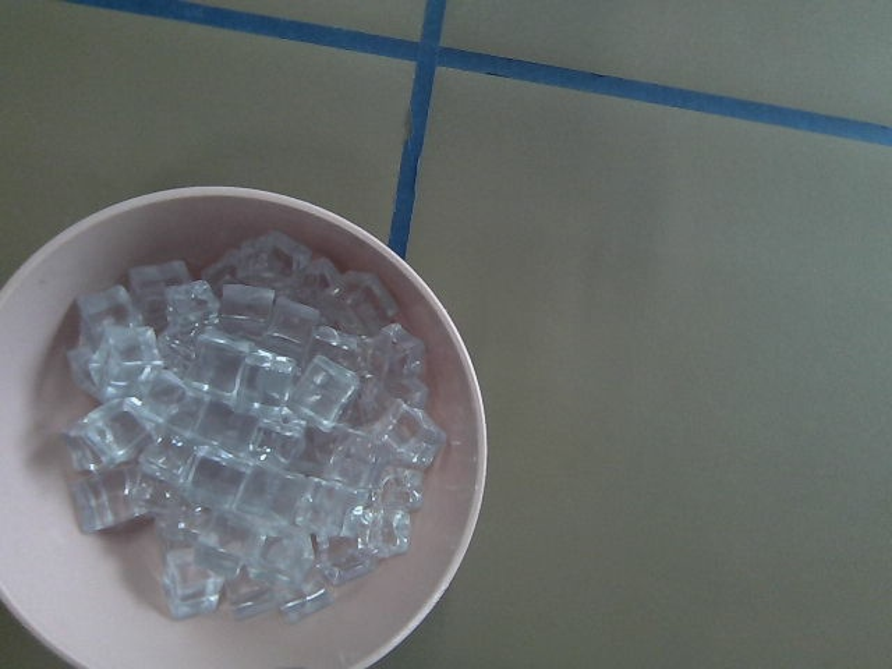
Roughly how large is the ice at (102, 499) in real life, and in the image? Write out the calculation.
Real size: about 2.7 cm
Edge pixels: (76, 506), (132, 492)
Size in the image = sqrt((132 - 76)^2 + (506 - 492)^2) = 58 px
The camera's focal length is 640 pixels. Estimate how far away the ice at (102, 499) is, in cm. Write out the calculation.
Depth = focal length * real size / size in the image = 640 * 2.7 / 58 = 29.8 cm
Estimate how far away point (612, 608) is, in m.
0.354
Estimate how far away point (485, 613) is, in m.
0.351
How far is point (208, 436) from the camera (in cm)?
28.3
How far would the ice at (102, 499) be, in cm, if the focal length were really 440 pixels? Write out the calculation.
Depth = focal length * real size / size in the image = 440 * 2.7 / 58 = 20.5 cm
